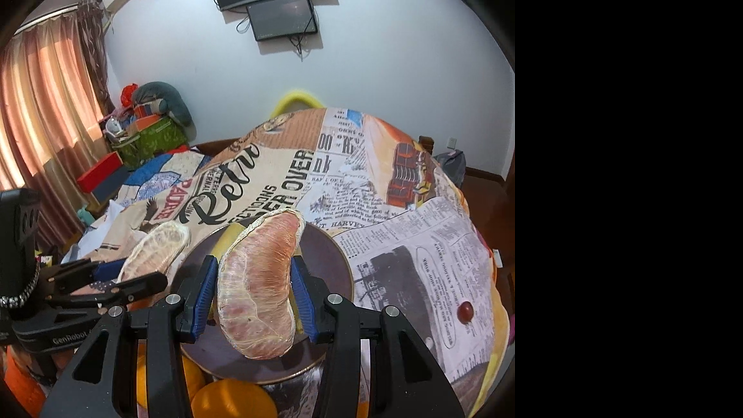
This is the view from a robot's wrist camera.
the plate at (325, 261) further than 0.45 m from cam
no
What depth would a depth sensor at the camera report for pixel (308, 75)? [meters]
1.027 m
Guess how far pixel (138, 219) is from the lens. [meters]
0.358 m
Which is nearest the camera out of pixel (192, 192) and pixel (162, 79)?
pixel (192, 192)
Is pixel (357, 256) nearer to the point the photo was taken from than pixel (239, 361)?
no
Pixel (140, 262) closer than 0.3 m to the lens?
yes
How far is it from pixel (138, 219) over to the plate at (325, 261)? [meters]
0.351 m
